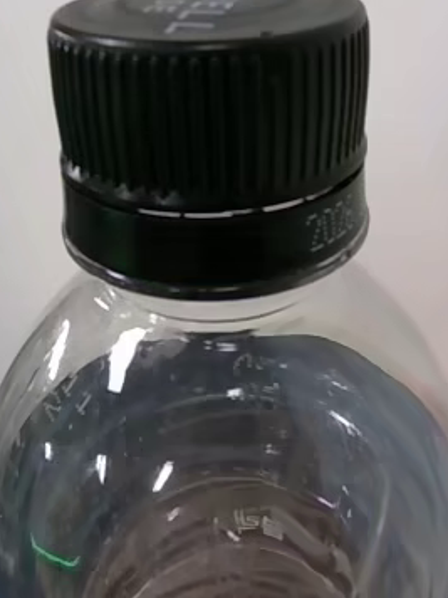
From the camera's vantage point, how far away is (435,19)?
14.96 inches

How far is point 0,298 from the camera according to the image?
1171 millimetres

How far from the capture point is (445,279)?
0.455 m

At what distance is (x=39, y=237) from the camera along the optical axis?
0.941 metres

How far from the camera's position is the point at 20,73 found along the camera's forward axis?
2.557 feet

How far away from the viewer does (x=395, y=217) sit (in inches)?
18.23
